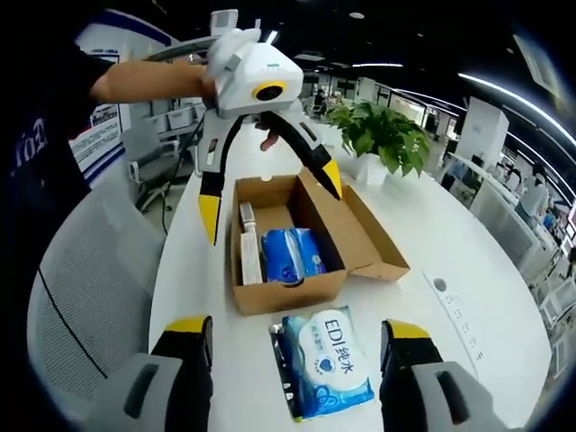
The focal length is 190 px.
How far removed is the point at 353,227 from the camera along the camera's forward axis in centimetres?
43.1

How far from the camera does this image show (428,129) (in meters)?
4.211

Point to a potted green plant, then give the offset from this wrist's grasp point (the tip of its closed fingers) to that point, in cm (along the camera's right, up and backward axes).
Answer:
(382,135), offset (25.7, 35.5, -36.8)

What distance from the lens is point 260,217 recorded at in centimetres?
45.7

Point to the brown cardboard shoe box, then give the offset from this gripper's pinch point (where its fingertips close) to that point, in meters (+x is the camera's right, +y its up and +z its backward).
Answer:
(288, 293), offset (-0.023, -0.030, -0.121)

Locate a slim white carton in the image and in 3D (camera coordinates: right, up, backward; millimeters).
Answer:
(248,257), at (-74, -41, -283)

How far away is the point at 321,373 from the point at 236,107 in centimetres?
27.5

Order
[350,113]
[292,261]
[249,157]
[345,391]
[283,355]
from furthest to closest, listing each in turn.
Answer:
[249,157] > [350,113] > [292,261] > [283,355] > [345,391]

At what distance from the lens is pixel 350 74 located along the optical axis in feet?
14.630

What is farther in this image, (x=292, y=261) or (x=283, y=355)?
(x=292, y=261)

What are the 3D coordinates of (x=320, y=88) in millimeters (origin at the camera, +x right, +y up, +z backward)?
(784, 4716, -4947)

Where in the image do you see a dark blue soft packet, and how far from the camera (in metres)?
(290, 253), 0.303 metres

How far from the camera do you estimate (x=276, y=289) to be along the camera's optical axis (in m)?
0.235

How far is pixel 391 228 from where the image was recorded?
47.6cm

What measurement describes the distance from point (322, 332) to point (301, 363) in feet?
0.152

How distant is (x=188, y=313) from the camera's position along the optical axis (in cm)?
26.0

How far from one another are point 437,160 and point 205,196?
534.6cm

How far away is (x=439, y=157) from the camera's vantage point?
370.6cm

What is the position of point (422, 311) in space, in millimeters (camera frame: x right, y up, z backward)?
(247, -159, -290)

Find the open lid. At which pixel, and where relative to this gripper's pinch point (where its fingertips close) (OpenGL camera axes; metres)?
(371, 236), offset (0.157, 0.044, -0.281)

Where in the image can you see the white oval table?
(468, 360)

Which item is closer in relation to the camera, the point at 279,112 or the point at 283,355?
the point at 279,112

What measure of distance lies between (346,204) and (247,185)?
0.263m
